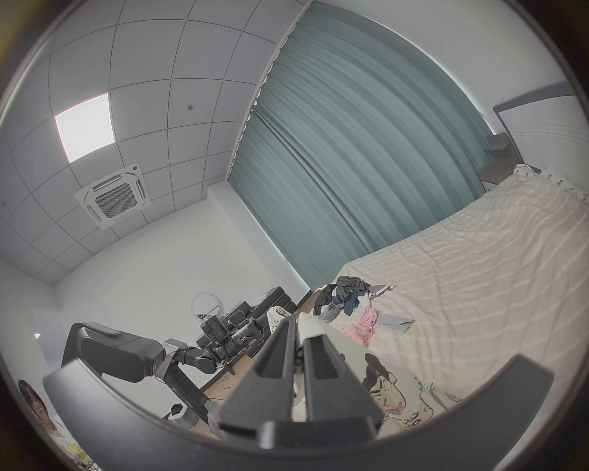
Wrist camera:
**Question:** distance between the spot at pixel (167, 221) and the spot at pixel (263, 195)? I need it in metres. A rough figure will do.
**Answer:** 2.0 m

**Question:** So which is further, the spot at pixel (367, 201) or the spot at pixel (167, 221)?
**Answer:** the spot at pixel (167, 221)

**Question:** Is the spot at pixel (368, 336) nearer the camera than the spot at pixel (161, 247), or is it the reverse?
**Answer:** the spot at pixel (368, 336)

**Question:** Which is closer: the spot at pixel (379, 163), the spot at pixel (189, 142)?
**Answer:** the spot at pixel (379, 163)

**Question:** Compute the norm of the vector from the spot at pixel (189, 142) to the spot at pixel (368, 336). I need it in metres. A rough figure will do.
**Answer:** 2.7 m

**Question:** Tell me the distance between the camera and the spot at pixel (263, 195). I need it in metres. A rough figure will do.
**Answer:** 2.6 m

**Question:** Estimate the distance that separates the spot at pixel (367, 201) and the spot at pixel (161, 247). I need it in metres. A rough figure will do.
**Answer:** 3.3 m

